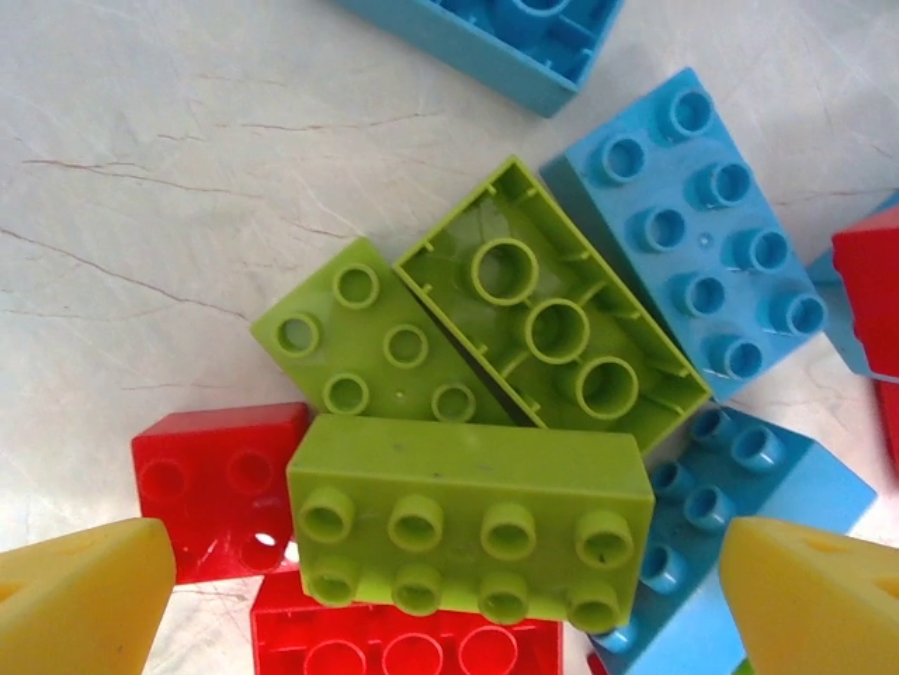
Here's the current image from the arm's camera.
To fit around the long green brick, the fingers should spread 3.4 cm.
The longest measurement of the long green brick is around 6.1 cm.
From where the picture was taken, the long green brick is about 9.4 cm away.
